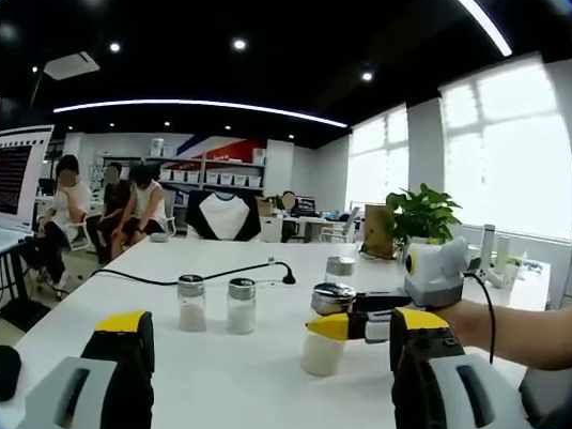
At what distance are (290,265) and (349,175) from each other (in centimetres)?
393.1

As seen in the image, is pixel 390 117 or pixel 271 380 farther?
pixel 390 117

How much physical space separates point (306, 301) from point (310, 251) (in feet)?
1.836

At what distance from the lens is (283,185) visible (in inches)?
207.39

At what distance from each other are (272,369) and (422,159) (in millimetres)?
3044

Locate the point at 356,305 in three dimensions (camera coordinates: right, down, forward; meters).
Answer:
(0.091, 0.115, 0.261)

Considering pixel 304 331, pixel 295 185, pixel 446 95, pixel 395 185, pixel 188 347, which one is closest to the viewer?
pixel 188 347

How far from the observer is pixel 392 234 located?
2.956ft

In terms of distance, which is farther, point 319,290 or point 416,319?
point 319,290

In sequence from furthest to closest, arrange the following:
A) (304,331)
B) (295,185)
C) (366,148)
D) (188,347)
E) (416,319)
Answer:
1. (295,185)
2. (366,148)
3. (304,331)
4. (188,347)
5. (416,319)

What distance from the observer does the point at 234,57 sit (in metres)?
2.425

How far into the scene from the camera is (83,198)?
1.295 metres

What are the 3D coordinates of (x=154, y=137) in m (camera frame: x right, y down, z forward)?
(-3.142, -1.867, 4.516)

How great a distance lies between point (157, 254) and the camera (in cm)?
70.6

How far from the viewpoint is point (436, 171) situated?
228.3cm

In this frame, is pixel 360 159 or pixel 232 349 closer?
pixel 232 349

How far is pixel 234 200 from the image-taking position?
1377 millimetres

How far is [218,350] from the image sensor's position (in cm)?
27.3

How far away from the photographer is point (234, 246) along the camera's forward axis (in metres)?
1.011

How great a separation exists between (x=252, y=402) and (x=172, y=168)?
17.420ft

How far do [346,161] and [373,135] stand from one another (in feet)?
3.002

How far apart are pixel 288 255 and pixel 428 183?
7.874 ft

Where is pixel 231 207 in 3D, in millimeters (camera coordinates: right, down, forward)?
(-334, -46, 1351)
